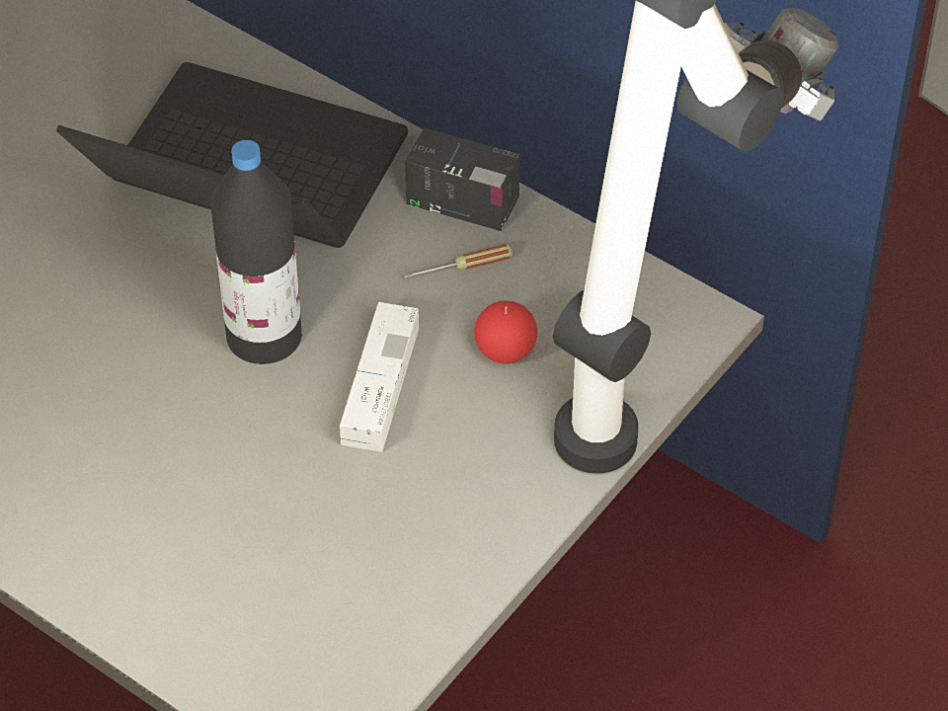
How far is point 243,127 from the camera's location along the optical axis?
3205mm

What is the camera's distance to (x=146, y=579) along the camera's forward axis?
279.8 centimetres

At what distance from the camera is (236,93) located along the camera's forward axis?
10.640 feet

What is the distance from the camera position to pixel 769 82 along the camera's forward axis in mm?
2595

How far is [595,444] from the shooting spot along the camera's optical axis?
112.89 inches

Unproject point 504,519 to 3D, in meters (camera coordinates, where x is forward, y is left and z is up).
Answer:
(2.846, -0.033, -0.181)

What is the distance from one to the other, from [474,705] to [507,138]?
2.569 feet

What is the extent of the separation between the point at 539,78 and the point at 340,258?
19.67 inches

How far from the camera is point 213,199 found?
282.1cm

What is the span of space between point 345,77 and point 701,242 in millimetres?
614

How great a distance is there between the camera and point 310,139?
319.2cm

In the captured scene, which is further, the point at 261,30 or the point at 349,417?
the point at 261,30

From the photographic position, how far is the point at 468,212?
10.199ft

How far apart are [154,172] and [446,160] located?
346 millimetres

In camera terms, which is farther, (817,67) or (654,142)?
(817,67)

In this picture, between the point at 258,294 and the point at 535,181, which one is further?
the point at 535,181

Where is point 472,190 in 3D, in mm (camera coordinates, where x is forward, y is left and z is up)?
(3075, 2, 196)
